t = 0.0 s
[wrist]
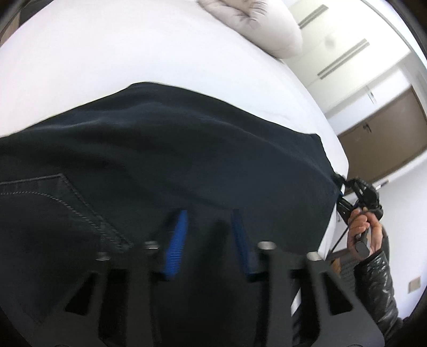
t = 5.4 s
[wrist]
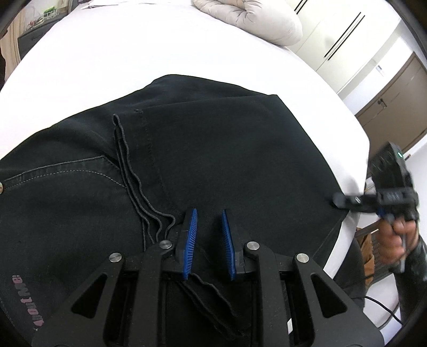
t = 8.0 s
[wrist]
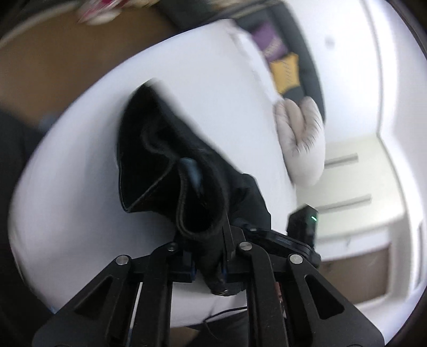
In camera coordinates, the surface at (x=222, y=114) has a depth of 53.3 cm.
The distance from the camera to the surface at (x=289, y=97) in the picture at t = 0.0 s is 54.9 cm.
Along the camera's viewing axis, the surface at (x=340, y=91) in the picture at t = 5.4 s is 158.8 cm out.
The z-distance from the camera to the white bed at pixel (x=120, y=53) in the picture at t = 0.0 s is 17.9 cm.
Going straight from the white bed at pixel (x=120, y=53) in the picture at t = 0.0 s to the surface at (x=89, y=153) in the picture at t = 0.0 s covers 19.2 cm.
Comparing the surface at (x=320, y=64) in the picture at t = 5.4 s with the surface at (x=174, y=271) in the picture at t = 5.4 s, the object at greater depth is the surface at (x=320, y=64) in the picture at t = 5.4 s.
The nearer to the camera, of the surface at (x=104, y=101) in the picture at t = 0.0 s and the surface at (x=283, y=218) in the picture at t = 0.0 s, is the surface at (x=104, y=101) in the picture at t = 0.0 s.
